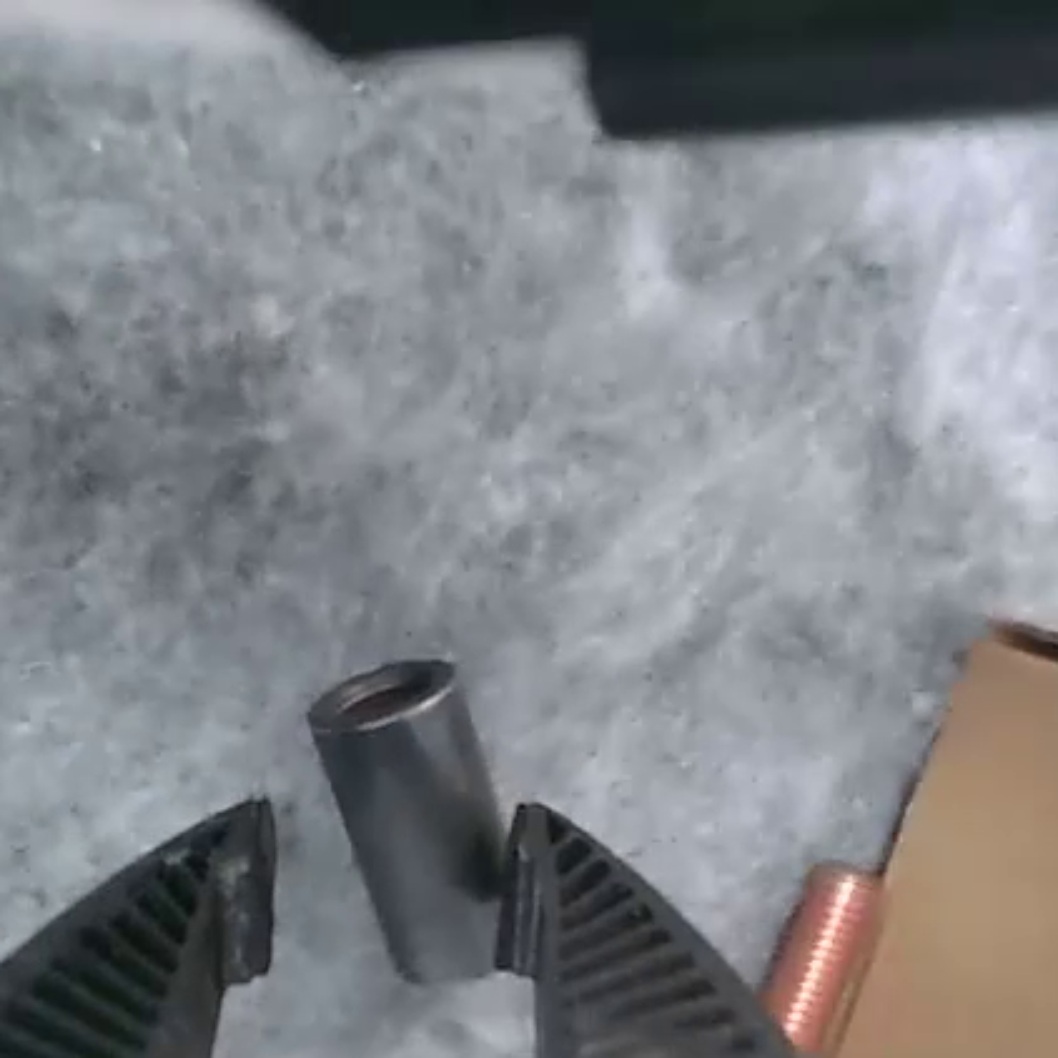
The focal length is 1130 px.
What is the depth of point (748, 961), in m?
0.164
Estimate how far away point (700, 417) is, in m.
0.145
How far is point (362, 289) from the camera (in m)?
0.129
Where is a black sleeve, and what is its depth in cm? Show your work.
Location: (414, 878)
Edge pixels: (373, 669), (477, 975)
Span in pixels = √((477 - 373)² + (975 - 669)²) = 323 px
Physical span ≈ 3.6 cm
Depth = focal length · physical span / span in pixels = 1130 · 3.6 / 323 = 12.6 cm
